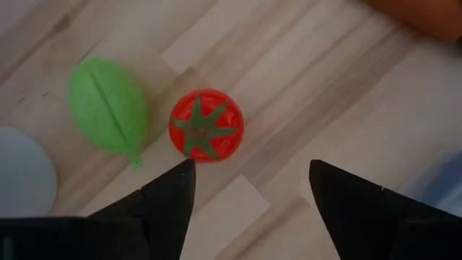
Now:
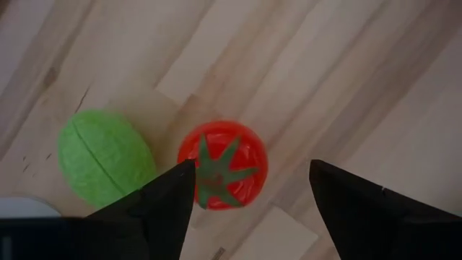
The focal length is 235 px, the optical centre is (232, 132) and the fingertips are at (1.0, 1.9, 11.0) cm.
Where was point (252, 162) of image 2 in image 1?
[233, 126]
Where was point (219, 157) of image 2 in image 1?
[207, 116]
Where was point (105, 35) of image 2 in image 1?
out of view
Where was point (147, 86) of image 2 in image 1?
[152, 52]
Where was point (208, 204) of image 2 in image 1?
[191, 154]
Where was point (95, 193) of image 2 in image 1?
[97, 127]
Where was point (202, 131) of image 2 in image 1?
[197, 93]
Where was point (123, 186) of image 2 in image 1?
[122, 126]
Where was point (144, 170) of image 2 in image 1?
[141, 117]
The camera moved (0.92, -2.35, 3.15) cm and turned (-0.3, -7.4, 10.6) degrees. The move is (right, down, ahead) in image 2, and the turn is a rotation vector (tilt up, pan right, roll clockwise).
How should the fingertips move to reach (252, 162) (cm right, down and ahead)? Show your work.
In image 1: (233, 126)
Lens distortion: small
Corrected for the turn = (233, 126) rotated by (0.3, 7.4, -10.6) degrees = (262, 122)
Parallax in y = 122 - 162 = -40 px
Pixels from centre = 122 - 132 = -10 px
Depth = (focal length * move down - pixels from centre * move ahead) / parallax = (235 * (-2.35) - (-10) * 3.15) / (-40) = (-552.25 - (-31.5)) / (-40) = -520.75 / (-40) = 13.0 cm
Right of the camera = (x - centre x) * depth / focal length = (252 - 232) * 13.0 / 235 = 1.1 cm
Down from the camera = (y - centre y) * depth / focal length = (162 - 132) * 13.0 / 235 = 1.7 cm
Offset = (right, down, depth) - fingertips = (1.1, 1.7, 13.0) - (1.0, 1.9, 11.0) = (0.1, -0.2, 2.0) cm
Would closing now pinch that exact spot? no
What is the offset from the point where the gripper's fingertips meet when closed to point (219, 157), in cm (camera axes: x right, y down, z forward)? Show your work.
In image 1: (207, 116)
Lens distortion: small
Corrected for the turn = (207, 116) rotated by (0.3, 7.4, -10.6) degrees = (235, 117)
Parallax in y = 117 - 157 = -40 px
Pixels from centre = 117 - 132 = -15 px
Depth = (focal length * move down - pixels from centre * move ahead) / parallax = (235 * (-2.35) - (-15) * 3.15) / (-40) = (-552.25 - (-47.25)) / (-40) = -505 / (-40) = 12.6 cm
Right of the camera = (x - centre x) * depth / focal length = (219 - 232) * 12.6 / 235 = -0.7 cm
Down from the camera = (y - centre y) * depth / focal length = (157 - 132) * 12.6 / 235 = 1.3 cm
Offset = (right, down, depth) - fingertips = (-0.7, 1.3, 12.6) - (1.0, 1.9, 11.0) = (-1.7, -0.6, 1.6) cm
Would closing now pinch that exact spot? no
